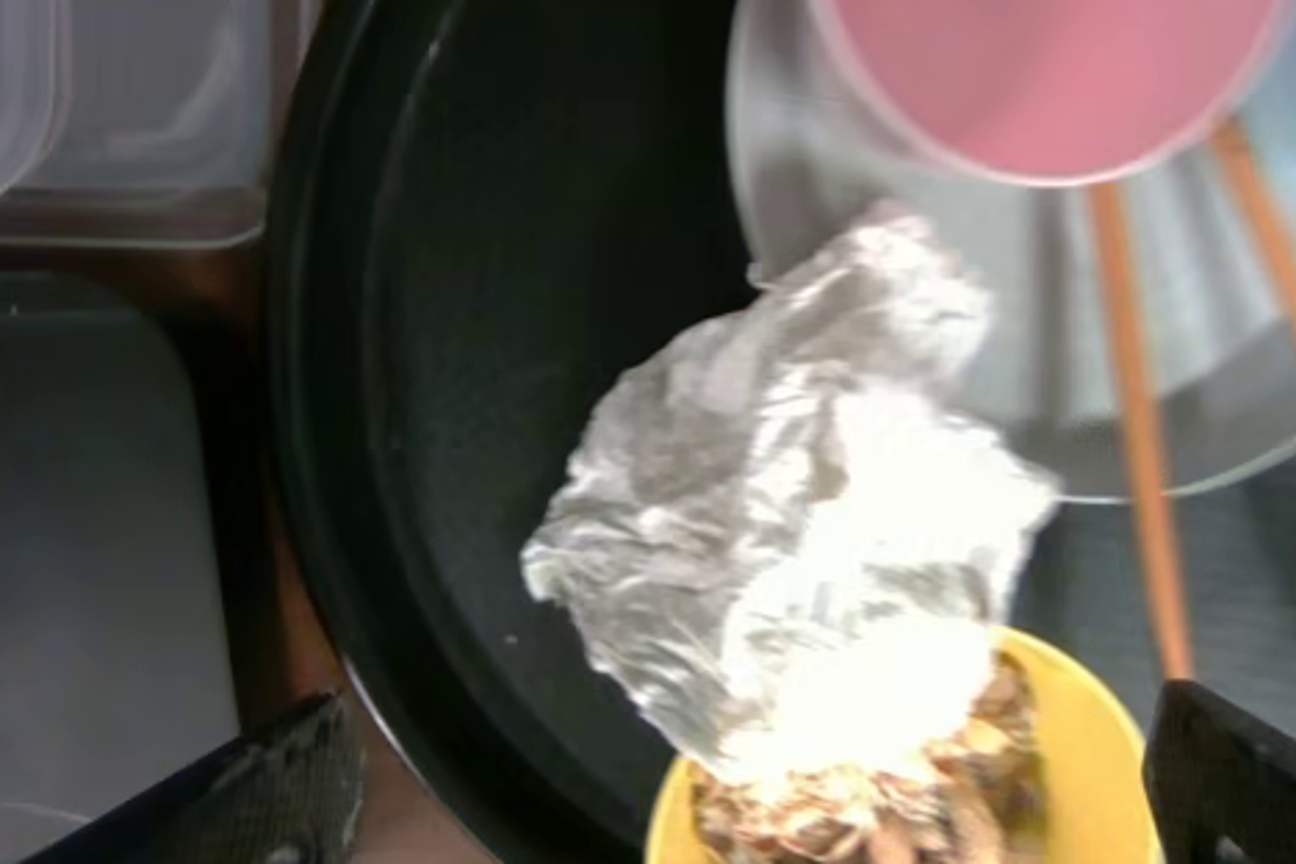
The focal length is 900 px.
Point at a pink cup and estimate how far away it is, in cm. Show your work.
Location: (1048, 42)
Opposite edges: (826, 51), (1266, 51)
Size in pixels = 1266 - 826 = 440 px
Physical size ≈ 6.8 cm
Depth = focal length * physical size / size in pixels = 900 * 6.8 / 440 = 13.9 cm
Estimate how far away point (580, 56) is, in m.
0.213
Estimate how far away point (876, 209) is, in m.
0.214
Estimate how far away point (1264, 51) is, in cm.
13.8
